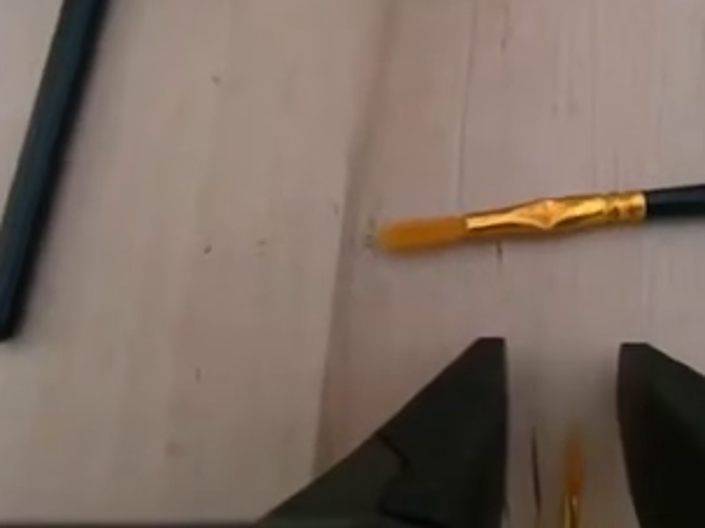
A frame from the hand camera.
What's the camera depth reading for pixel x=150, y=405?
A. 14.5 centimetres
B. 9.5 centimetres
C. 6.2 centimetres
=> B.
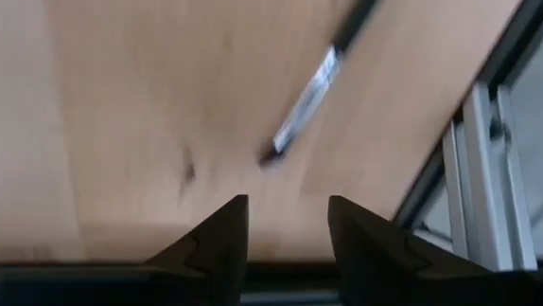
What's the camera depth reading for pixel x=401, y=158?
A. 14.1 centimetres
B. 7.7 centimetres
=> A.
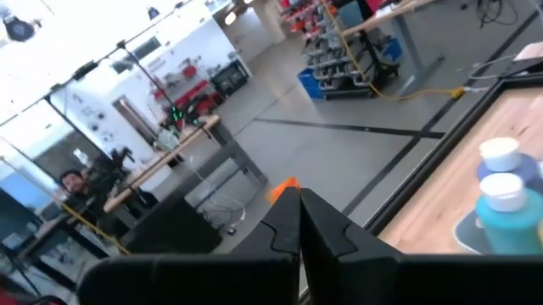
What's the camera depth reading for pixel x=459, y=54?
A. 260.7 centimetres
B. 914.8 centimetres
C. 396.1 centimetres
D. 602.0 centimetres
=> A.
